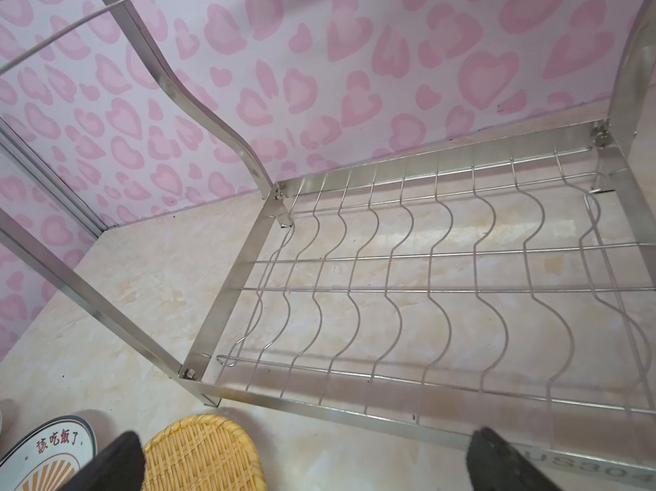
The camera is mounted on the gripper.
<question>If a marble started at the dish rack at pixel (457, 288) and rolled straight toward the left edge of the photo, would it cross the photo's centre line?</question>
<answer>yes</answer>
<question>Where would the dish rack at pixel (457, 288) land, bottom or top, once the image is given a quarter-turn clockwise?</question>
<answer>bottom</answer>
